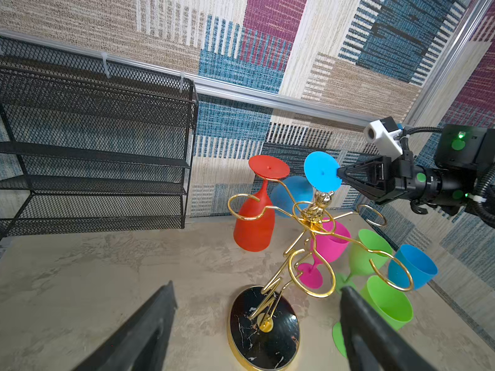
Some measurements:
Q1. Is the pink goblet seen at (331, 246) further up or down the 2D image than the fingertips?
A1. up

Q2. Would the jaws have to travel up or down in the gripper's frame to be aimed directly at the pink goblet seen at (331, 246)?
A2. down

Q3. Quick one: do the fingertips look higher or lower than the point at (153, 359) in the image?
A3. higher

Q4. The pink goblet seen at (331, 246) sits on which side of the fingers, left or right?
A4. right

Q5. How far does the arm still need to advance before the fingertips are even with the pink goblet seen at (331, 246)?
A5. about 30.3 centimetres

